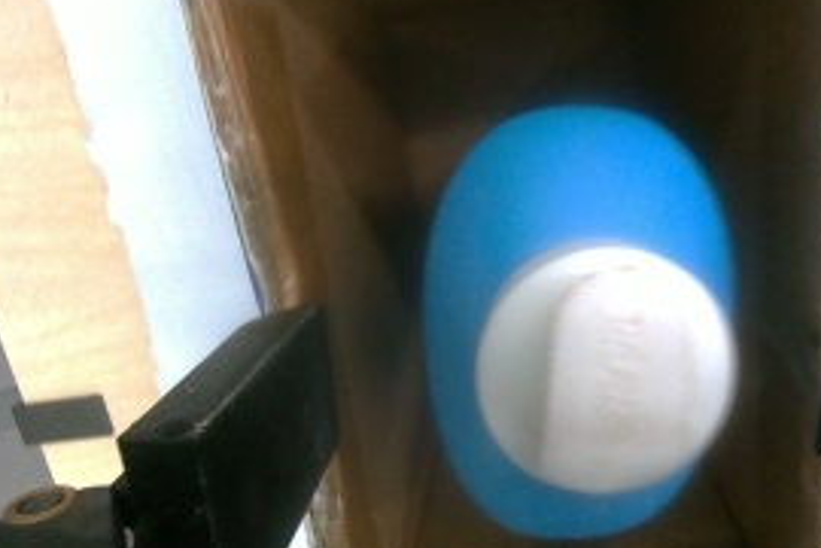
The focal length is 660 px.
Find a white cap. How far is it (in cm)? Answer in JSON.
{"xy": [606, 369], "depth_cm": 8.1}
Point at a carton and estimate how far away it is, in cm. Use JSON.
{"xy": [749, 25], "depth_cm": 13.0}
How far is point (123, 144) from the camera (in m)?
0.268
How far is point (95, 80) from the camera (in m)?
0.261
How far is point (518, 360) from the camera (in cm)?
8.3
